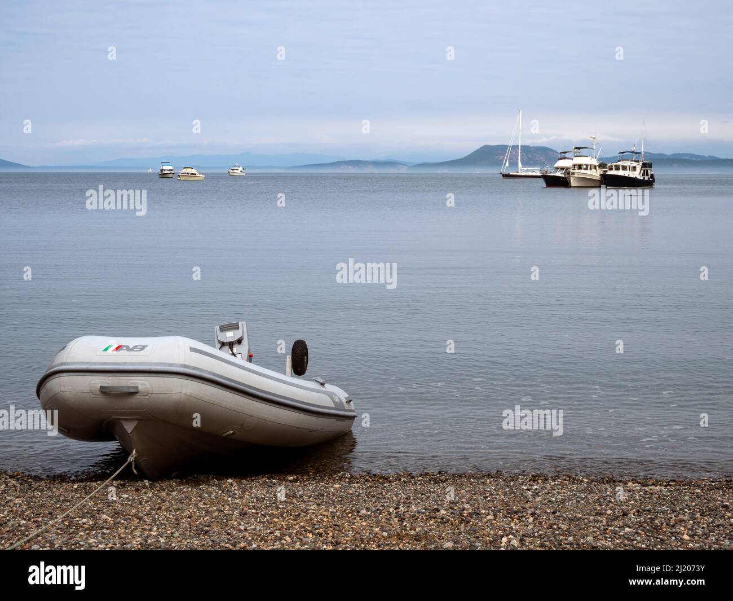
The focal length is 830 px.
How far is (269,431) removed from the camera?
10.4m

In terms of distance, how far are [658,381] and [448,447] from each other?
5332 mm

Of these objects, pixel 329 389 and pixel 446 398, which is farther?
pixel 446 398

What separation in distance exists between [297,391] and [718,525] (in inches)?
202

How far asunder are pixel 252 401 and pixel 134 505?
6.17 ft

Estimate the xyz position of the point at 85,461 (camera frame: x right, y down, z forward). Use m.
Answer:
(-3.71, 2.13, 11.02)

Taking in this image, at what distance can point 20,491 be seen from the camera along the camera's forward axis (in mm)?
9406

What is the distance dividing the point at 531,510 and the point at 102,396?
4.67 metres

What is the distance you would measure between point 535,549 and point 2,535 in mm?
4846

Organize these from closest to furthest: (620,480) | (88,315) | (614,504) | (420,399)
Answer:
1. (614,504)
2. (620,480)
3. (420,399)
4. (88,315)

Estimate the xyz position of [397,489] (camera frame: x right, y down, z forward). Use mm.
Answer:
(347, 2134, 9414)

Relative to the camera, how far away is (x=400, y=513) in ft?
27.4

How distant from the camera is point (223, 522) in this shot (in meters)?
7.96

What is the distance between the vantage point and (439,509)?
8.51 meters

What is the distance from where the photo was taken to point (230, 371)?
9.56 m

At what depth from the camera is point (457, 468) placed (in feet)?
35.8

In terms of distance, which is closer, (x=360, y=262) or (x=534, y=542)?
(x=534, y=542)

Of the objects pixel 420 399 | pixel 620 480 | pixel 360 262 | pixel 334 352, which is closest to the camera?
pixel 620 480

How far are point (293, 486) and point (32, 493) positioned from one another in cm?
287

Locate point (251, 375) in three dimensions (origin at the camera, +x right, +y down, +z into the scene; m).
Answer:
(-1.36, 0.89, 9.85)

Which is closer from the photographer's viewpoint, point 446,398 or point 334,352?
point 446,398

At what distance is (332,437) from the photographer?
11789 millimetres

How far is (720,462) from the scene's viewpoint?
11.1 meters
